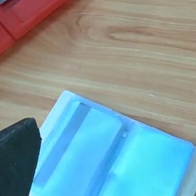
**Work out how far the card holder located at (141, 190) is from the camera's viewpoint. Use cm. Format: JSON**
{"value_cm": 28.9}

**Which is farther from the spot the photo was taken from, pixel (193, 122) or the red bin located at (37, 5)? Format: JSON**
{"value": "red bin located at (37, 5)"}

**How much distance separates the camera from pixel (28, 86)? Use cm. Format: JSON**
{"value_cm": 37.5}

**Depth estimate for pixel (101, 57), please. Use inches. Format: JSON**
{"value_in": 14.4}

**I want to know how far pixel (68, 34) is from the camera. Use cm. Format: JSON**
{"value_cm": 39.0}

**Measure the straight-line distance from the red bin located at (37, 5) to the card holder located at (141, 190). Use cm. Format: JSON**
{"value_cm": 21.8}

